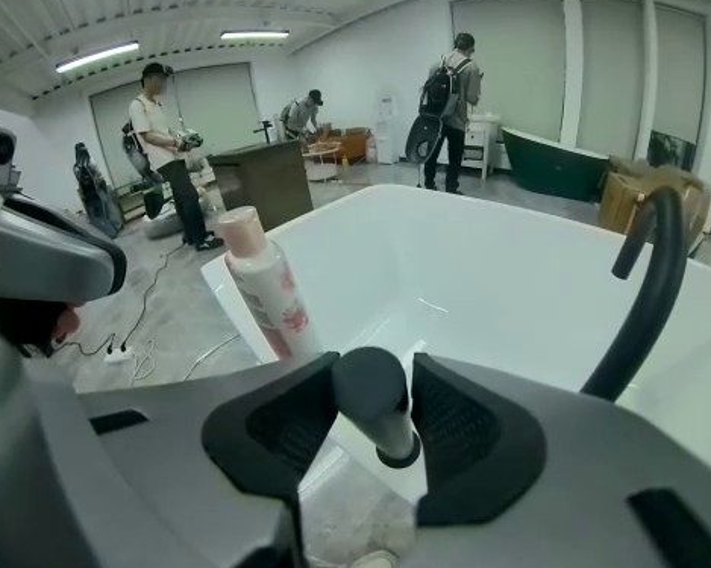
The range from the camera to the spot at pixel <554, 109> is 1.72 m.
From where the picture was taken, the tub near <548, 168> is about 1.75 m away.
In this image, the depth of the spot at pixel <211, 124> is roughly 4.14 m.
